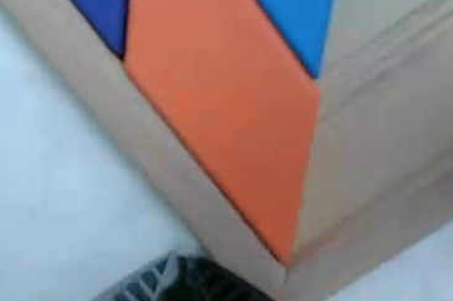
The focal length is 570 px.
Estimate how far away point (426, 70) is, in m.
0.118
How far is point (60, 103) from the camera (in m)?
0.120
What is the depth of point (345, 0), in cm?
11.4
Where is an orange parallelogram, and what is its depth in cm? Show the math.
Location: (208, 57)
Opposite edges: (155, 105), (270, 24)
Size in pixels = sqrt((270 - 155)**2 + (105 - 24)**2) = 141 px
Real size ~ 2.9 cm
Depth = focal length * real size / size in pixels = 570 * 2.9 / 141 = 11.7 cm
